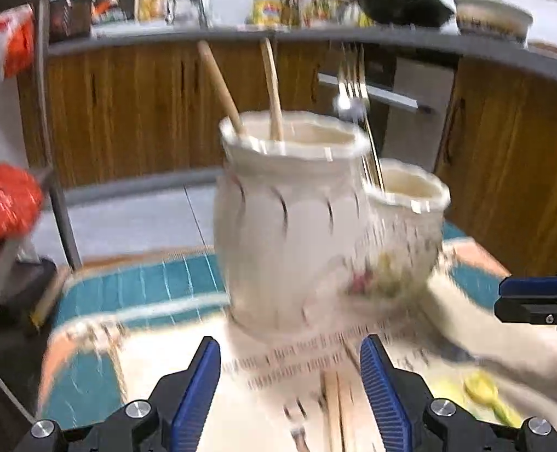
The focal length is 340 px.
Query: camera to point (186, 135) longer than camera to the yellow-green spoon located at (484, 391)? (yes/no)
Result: Yes
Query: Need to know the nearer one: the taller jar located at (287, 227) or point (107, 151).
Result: taller jar located at (287, 227)
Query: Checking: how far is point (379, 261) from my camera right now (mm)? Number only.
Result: 212
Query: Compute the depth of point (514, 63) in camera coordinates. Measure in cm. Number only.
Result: 44.3
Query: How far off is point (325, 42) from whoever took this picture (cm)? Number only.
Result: 107.2
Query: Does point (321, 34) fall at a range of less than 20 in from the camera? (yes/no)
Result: No
